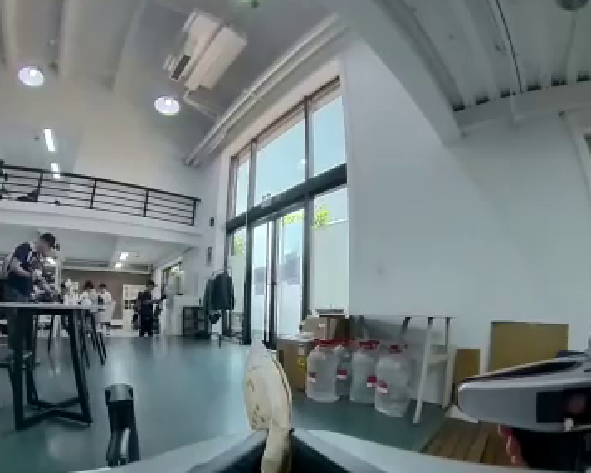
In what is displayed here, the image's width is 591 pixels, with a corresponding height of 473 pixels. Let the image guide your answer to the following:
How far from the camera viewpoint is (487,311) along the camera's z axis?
1702 millimetres

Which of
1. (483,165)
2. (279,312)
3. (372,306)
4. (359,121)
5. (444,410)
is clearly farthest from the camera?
(279,312)

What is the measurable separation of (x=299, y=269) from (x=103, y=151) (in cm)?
542.6

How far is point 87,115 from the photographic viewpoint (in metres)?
4.907

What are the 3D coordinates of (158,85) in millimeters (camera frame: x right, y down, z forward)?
(-2990, -3635, 5159)

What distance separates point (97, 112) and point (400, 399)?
7888 millimetres

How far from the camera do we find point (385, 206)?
2.611 meters

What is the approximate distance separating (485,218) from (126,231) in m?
6.147

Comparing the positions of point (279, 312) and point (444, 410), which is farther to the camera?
point (279, 312)

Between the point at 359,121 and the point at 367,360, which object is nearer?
the point at 367,360

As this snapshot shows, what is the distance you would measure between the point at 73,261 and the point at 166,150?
4.106 metres

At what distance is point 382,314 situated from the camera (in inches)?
92.69

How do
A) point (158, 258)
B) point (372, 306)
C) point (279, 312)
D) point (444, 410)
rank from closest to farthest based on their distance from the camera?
point (444, 410) < point (372, 306) < point (279, 312) < point (158, 258)

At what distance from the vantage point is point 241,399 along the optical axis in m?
1.708

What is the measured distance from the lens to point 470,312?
1.792m

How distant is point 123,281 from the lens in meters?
5.791

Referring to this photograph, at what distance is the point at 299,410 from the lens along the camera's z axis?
154.8 cm

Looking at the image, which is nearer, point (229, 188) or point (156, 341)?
point (156, 341)

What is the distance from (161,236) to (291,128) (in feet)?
12.112

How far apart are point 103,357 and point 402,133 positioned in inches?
173.88

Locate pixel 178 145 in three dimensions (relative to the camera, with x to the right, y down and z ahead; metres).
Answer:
(-3.021, -2.547, 6.355)

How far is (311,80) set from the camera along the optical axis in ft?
13.373

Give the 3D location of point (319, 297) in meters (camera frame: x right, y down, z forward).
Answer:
(0.345, 0.846, 3.418)
